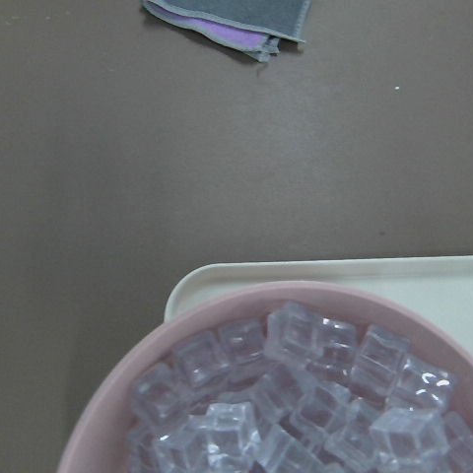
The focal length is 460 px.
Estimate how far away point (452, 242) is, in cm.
31.8
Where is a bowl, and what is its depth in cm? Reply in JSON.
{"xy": [97, 448], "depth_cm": 20.0}
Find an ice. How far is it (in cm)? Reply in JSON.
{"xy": [425, 384], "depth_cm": 20.9}
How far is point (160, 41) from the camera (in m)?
0.372
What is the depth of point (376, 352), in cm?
21.7
